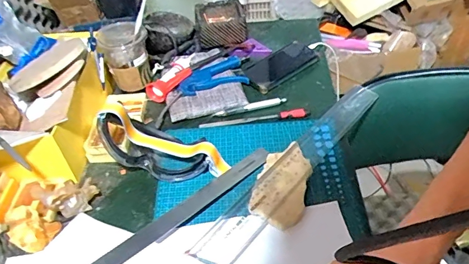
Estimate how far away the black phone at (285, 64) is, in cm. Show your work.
Opposite edges: (250, 83), (308, 47)
Physical span across the line of sight ≈ 14.6 cm
Span in the image = √((308 - 250)² + (83 - 47)²) = 68 px
Focal length ≈ 410 px
Distance from the camera = focal length · physical span / span in the image = 410 · 14.6 / 68 = 88.0 cm
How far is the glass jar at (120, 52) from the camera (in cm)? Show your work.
Opposite edges: (124, 21), (124, 91)
Physical span across the line of sight ≈ 13.9 cm
Span in the image = 91 - 21 = 70 px
Distance from the camera = focal length · physical span / span in the image = 410 · 13.9 / 70 = 81.4 cm
